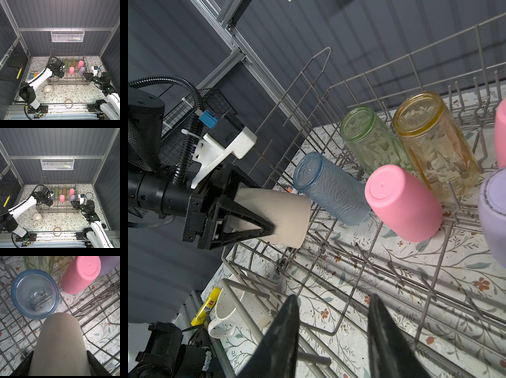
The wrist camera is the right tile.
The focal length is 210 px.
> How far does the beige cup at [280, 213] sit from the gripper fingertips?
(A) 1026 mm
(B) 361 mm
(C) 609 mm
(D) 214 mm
(D)
